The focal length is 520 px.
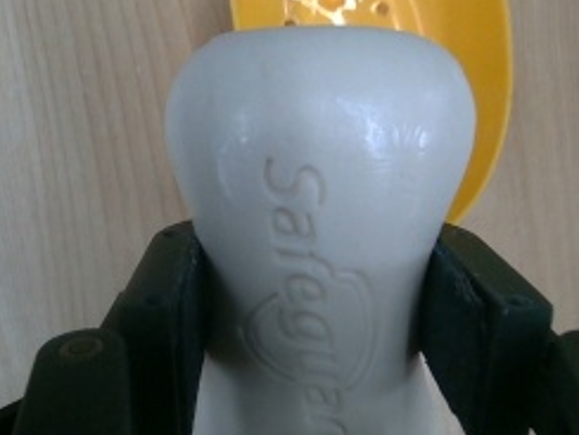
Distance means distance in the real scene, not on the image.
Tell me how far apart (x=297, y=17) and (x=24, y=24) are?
10.0 centimetres

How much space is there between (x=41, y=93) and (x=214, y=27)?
0.225 feet

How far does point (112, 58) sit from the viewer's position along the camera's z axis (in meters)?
0.190

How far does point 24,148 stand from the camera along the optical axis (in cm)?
18.9

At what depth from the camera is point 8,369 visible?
0.192 m

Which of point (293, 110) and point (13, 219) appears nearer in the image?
point (293, 110)

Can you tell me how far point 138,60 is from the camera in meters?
0.191

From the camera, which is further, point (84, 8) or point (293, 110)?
point (84, 8)

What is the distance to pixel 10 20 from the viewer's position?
0.612 ft

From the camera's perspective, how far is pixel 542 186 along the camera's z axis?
0.207 meters

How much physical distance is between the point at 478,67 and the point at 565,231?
7.6 cm

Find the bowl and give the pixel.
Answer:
[385,22]

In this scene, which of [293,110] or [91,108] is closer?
[293,110]

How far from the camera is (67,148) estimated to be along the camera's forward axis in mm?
190

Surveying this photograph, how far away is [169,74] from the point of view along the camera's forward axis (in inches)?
7.56

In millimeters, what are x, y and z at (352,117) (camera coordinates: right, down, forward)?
(8, -13, 68)

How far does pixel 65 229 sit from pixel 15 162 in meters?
0.031

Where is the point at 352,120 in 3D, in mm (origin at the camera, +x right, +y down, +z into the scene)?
(8, -13, 68)

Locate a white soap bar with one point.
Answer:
[314,272]
